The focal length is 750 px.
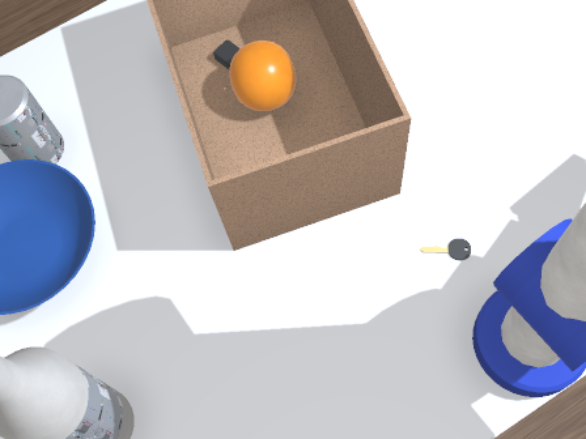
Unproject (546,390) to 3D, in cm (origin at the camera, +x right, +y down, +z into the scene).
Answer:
(24.2, 16.3, 73.0)

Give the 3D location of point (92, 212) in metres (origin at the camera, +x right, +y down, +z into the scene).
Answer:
(-0.222, -0.008, 0.821)

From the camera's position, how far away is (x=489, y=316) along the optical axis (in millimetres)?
758

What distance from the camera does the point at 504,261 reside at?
0.815 metres

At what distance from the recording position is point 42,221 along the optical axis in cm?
86.7

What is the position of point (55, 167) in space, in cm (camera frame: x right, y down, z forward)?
(-27.2, -5.9, 84.8)

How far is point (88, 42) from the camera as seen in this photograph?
3.176 feet

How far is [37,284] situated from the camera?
0.836m

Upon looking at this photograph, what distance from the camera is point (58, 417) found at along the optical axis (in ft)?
1.941

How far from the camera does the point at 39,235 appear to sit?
2.823 ft

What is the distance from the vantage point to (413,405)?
30.08 inches

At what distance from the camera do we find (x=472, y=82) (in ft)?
2.966
